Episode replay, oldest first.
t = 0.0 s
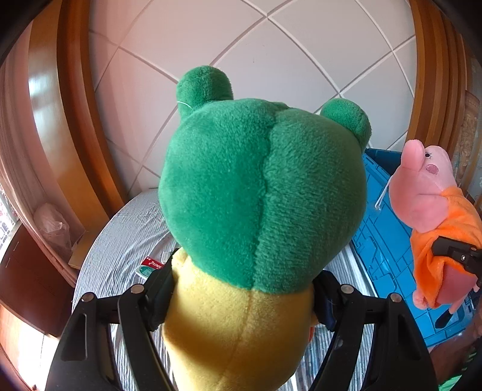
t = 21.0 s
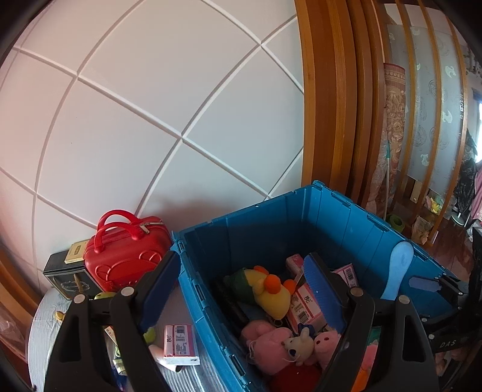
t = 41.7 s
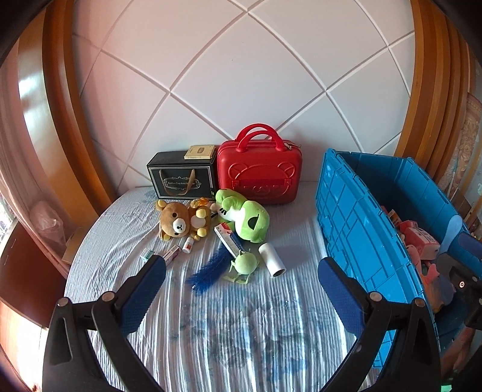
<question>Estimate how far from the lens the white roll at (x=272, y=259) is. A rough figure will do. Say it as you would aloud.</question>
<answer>fifty-two centimetres</answer>
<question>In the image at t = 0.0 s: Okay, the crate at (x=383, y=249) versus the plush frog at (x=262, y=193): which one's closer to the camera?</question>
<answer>the plush frog</answer>
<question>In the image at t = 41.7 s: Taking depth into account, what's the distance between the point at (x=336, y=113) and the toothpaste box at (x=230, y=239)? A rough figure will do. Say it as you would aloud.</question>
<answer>sixty-five centimetres</answer>
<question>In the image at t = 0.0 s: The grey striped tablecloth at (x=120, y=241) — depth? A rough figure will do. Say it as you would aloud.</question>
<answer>sixty centimetres</answer>
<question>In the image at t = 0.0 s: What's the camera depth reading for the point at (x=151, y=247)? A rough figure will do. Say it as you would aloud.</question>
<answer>fifty-nine centimetres</answer>
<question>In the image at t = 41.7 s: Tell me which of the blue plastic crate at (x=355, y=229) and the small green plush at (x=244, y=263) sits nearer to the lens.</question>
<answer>the blue plastic crate</answer>
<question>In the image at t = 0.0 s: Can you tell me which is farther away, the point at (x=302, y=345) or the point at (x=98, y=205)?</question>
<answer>the point at (x=98, y=205)</answer>
